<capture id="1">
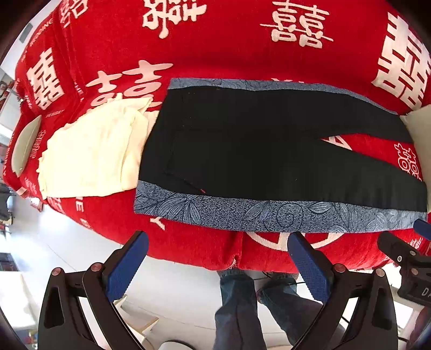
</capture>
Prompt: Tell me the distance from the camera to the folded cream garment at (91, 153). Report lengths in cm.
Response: Depth: 34.7cm.

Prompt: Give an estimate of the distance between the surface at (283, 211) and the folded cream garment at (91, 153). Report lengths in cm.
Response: About 46.8cm, straight-line.

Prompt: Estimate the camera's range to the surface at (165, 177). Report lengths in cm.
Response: Around 29.9cm.

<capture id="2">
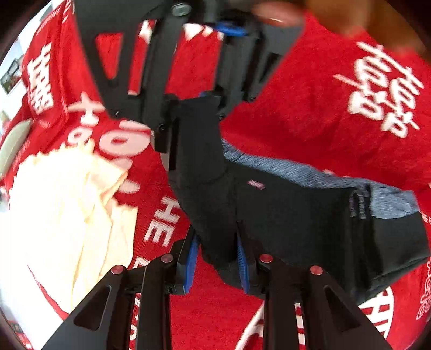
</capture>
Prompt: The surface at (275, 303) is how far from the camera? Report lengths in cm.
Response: That's 4.9cm.

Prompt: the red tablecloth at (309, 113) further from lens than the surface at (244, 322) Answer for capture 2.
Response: Yep.

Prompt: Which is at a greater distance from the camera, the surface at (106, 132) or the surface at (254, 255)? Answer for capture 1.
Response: The surface at (106, 132), by depth.

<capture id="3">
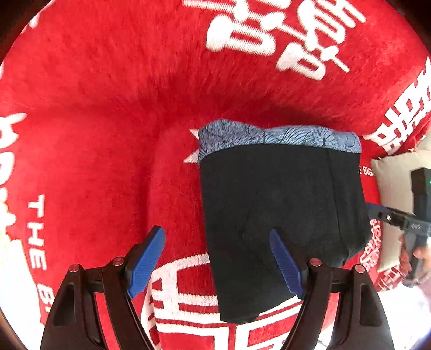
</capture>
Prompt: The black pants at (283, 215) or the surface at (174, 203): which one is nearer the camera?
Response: Looks like the black pants at (283, 215).

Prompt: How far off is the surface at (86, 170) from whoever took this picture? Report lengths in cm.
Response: About 16.5cm.

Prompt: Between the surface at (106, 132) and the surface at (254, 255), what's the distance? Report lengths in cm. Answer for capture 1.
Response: ~46.0cm

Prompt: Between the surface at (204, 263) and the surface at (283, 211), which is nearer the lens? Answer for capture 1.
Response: The surface at (283, 211), by the look of it.

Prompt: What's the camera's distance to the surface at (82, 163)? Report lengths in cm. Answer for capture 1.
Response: Roughly 34.7cm.

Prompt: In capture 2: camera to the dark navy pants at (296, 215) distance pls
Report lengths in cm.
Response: Depth: 21.1cm.

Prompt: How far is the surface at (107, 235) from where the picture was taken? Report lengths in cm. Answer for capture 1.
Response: Looks like 35.0cm.

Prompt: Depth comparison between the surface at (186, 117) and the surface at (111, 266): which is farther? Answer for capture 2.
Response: The surface at (111, 266) is deeper.

